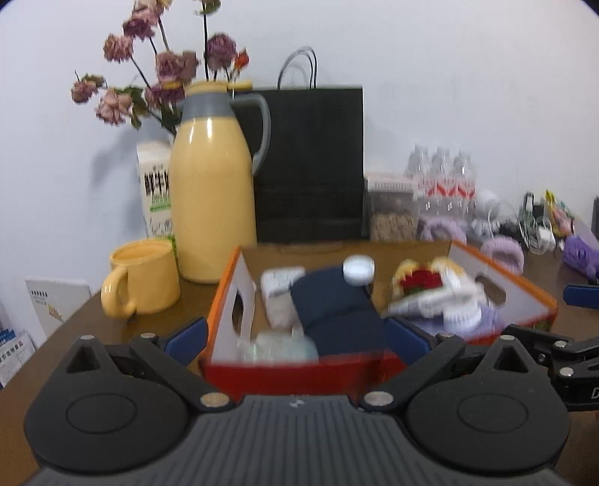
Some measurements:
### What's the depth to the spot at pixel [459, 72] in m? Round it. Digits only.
0.52

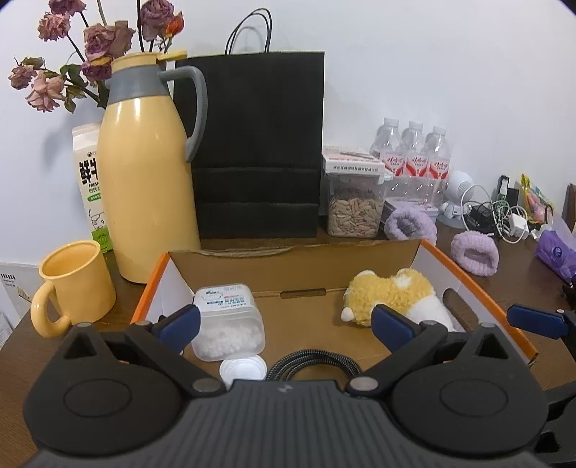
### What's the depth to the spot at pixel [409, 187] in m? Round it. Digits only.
0.53

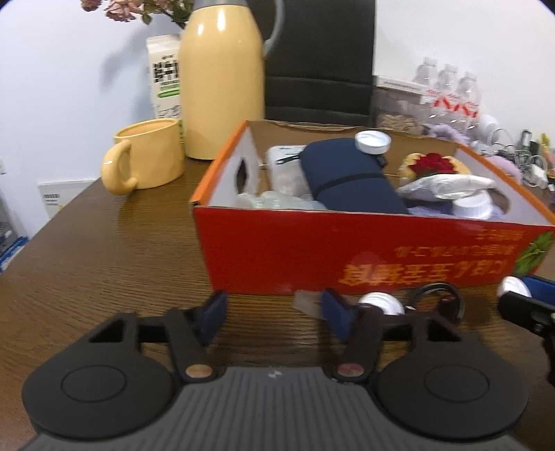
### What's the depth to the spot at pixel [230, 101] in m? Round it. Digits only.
0.34

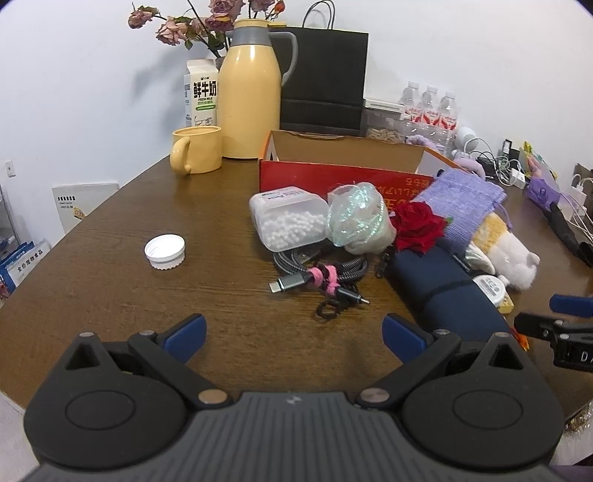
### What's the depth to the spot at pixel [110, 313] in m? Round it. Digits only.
0.19

